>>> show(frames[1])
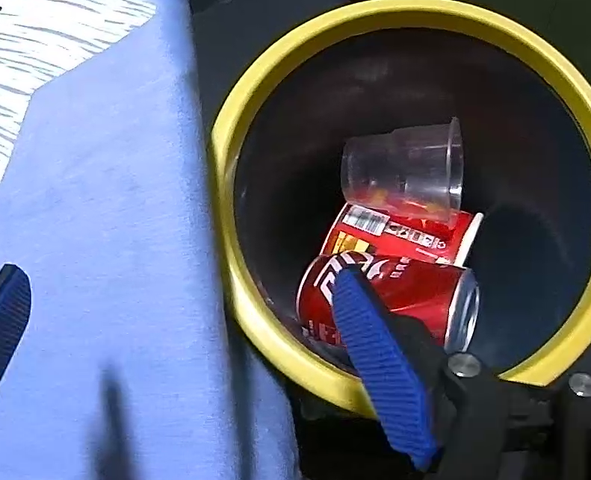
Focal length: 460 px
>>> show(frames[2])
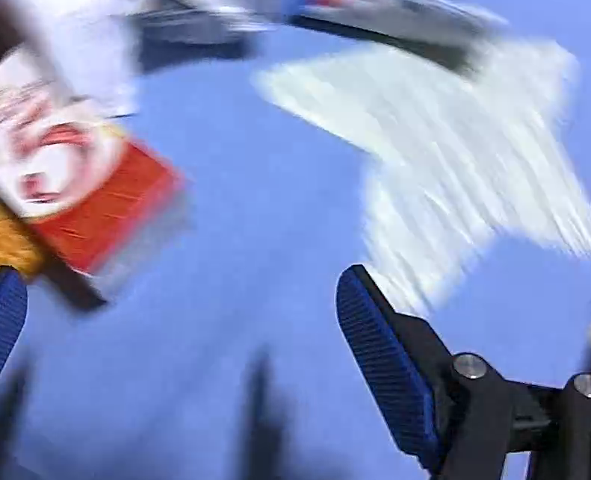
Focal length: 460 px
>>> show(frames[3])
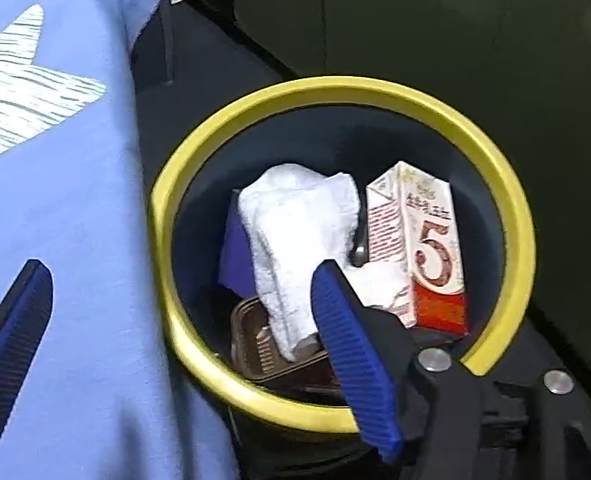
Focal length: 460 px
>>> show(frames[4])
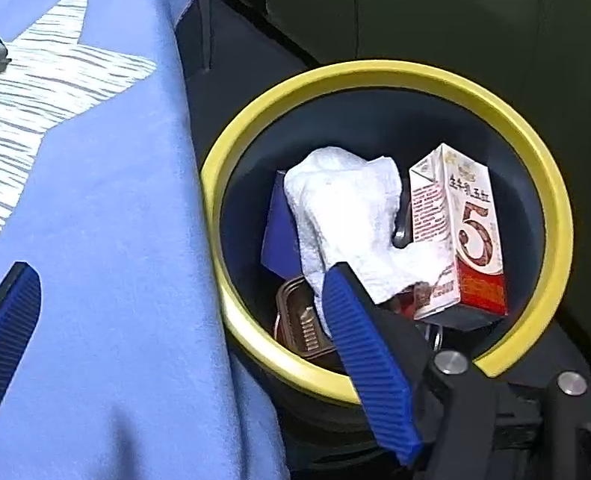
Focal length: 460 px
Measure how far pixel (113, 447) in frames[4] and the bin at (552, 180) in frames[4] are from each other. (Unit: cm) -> 27.8
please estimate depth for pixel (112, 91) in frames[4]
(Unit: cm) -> 25.5
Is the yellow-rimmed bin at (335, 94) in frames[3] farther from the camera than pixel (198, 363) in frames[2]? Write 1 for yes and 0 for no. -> 1
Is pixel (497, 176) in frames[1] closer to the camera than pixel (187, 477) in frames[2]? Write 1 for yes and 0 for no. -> 0
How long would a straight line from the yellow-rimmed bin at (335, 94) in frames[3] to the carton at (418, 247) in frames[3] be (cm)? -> 12.4
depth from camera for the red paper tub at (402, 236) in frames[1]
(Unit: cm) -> 33.5
